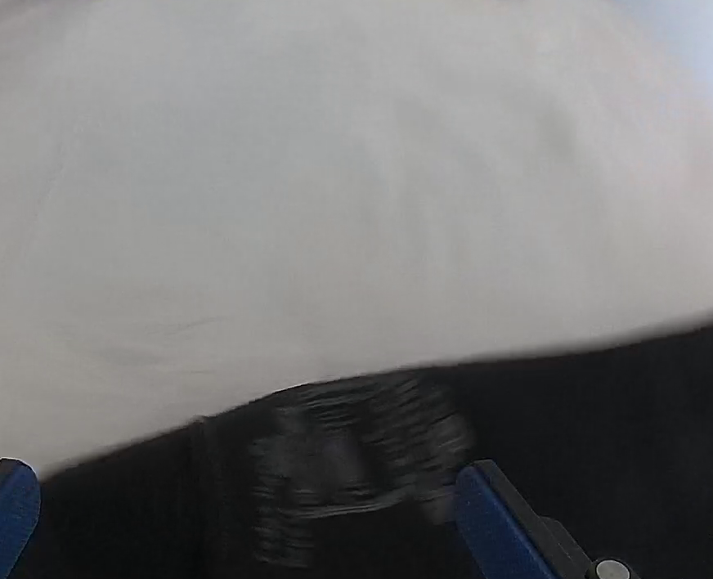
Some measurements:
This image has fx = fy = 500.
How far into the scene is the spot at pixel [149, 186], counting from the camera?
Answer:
0.314 m
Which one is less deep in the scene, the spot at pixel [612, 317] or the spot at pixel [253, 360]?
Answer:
the spot at pixel [253, 360]
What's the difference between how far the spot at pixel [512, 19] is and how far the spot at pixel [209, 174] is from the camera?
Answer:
0.252 m
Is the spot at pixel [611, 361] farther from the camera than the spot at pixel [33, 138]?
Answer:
no
